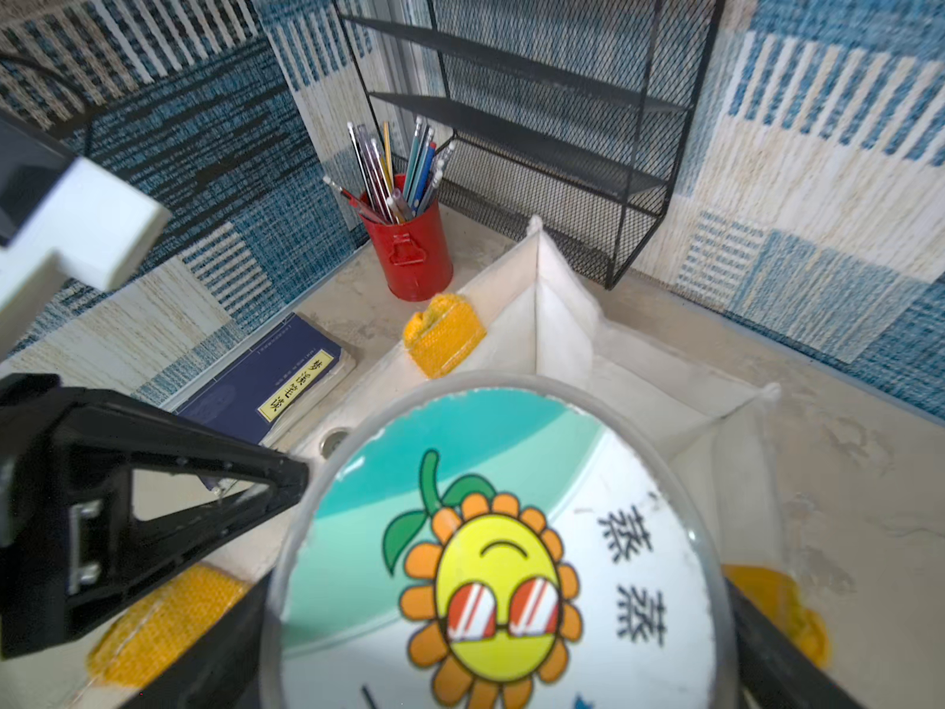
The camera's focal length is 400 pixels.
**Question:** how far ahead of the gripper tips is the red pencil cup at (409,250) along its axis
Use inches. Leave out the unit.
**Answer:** 16.2

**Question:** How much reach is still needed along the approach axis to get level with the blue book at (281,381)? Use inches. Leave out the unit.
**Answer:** 13.3

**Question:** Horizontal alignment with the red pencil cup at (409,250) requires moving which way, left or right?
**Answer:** left

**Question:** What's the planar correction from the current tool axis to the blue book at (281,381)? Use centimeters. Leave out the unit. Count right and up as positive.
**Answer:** [-24.9, -14.9]

